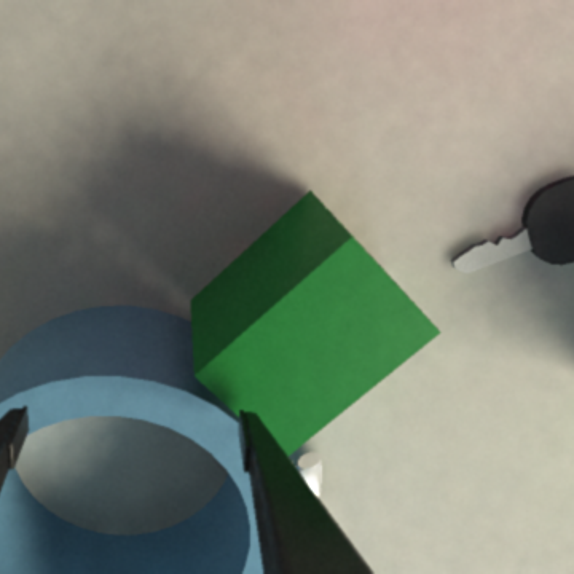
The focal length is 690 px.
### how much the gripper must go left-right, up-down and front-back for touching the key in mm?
121 mm to the right, 34 mm up and 52 mm forward to reach the key.

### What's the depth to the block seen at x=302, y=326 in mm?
162 mm, roughly.

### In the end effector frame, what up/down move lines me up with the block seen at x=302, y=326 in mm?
23 mm up relative to the gripper axis.

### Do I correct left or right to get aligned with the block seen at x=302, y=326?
For the block seen at x=302, y=326, it's right.

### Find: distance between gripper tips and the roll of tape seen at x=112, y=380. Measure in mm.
11 mm.

